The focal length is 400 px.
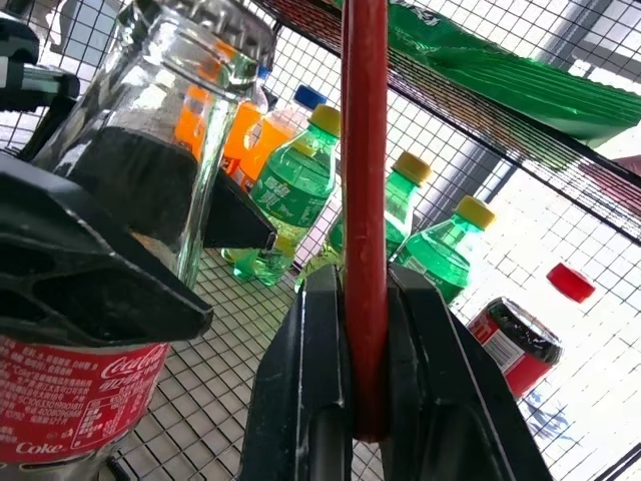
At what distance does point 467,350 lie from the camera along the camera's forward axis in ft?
0.215

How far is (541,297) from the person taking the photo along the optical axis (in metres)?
0.282

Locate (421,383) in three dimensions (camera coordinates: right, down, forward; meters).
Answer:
(0.016, 0.022, 0.060)

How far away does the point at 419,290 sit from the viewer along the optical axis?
0.250ft

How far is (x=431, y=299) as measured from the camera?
0.243ft

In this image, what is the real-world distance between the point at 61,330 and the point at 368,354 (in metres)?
0.059

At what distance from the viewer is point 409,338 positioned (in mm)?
68

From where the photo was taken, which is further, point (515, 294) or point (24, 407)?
point (515, 294)

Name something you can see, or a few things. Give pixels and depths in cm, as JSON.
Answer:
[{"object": "red bottle opener", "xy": [365, 180], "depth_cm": 6.5}]

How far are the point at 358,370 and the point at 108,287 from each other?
1.89 inches

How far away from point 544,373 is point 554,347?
21 millimetres

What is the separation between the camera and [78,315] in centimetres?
7.5

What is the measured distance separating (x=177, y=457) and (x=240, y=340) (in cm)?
10.0

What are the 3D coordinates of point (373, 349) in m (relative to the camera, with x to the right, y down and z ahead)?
(0.010, 0.018, 0.066)

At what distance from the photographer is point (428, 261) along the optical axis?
0.313m

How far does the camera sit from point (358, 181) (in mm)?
65

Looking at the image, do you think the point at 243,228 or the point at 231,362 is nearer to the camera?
the point at 243,228

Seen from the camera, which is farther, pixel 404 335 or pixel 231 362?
pixel 231 362
